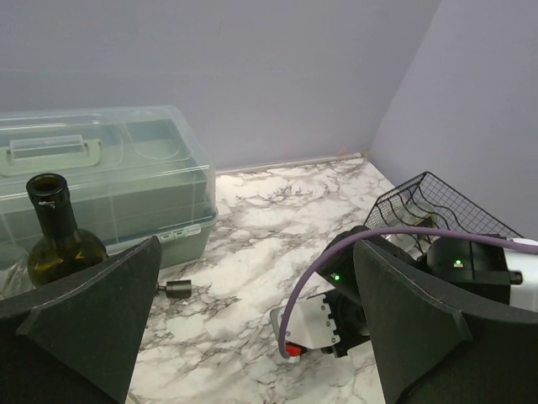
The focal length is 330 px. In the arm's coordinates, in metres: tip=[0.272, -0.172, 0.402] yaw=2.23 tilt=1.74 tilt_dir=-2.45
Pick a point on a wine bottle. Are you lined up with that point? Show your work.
Wine bottle: pixel (68, 248)
Spot straight below the gripper: below the picture
Error right in the picture ≈ -0.158 m
Error up in the picture ≈ 0.115 m
Picture right, in the arm's axes = (cos(yaw), sin(yaw)) = (cos(2.23), sin(2.23)) = (-0.612, 0.790)
Picture up, in the arm's axes = (-sin(yaw), cos(yaw)) = (-0.790, -0.612)
Move = error right × picture right + error up × picture up = -0.158 × (-0.612, 0.790) + 0.115 × (-0.790, -0.612) = (0.006, -0.195) m
New position = tip + move = (0.272, -0.172) + (0.006, -0.195) = (0.278, -0.367) m
Distance to move = √(0.006² + (-0.195)²) = 0.195 m
Lined up (within 0.02 m)? 0.195 ≥ 0.02, so no
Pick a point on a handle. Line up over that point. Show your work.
Handle: pixel (27, 156)
Spot straight below the gripper: below the picture
Error right in the picture ≈ -0.266 m
Error up in the picture ≈ 0.249 m
Picture right, in the arm's axes = (cos(yaw), sin(yaw)) = (cos(2.23), sin(2.23)) = (-0.612, 0.790)
Picture up, in the arm's axes = (-sin(yaw), cos(yaw)) = (-0.790, -0.612)
Move = error right × picture right + error up × picture up = -0.266 × (-0.612, 0.790) + 0.249 × (-0.790, -0.612) = (-0.034, -0.363) m
New position = tip + move = (0.272, -0.172) + (-0.034, -0.363) = (0.238, -0.535) m
Distance to move = √((-0.034)² + (-0.363)²) = 0.365 m
Already lined up (within 0.02 m)? 0.365 ≥ 0.02, so no
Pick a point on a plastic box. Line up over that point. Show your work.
Plastic box: pixel (135, 166)
Spot straight below the gripper: below the picture
Error right in the picture ≈ -0.139 m
Error up in the picture ≈ 0.266 m
Picture right, in the arm's axes = (cos(yaw), sin(yaw)) = (cos(2.23), sin(2.23)) = (-0.612, 0.790)
Picture up, in the arm's axes = (-sin(yaw), cos(yaw)) = (-0.790, -0.612)
Move = error right × picture right + error up × picture up = -0.139 × (-0.612, 0.790) + 0.266 × (-0.790, -0.612) = (-0.125, -0.273) m
New position = tip + move = (0.272, -0.172) + (-0.125, -0.273) = (0.147, -0.445) m
Distance to move = √((-0.125)² + (-0.273)²) = 0.300 m
Already lined up (within 0.02 m)? 0.300 ≥ 0.02, so no
